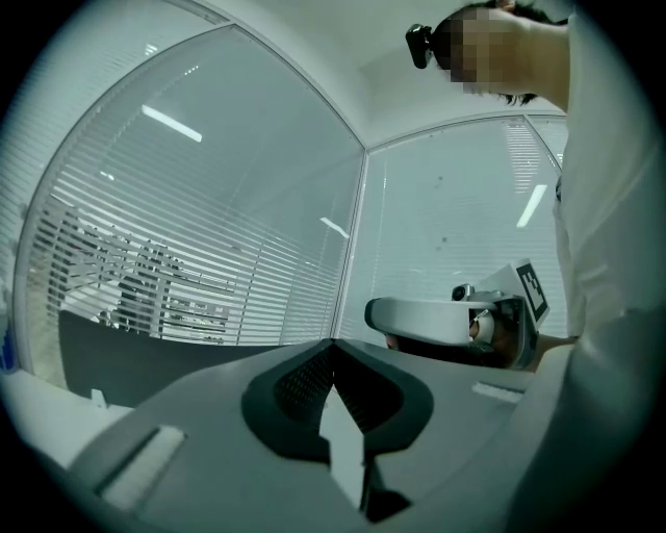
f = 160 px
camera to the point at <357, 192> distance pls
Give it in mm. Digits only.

943

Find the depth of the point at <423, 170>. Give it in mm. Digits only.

724

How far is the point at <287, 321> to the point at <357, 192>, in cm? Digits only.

84

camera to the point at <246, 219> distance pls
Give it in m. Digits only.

0.46

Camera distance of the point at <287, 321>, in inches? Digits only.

23

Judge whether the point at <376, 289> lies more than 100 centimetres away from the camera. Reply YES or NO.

NO

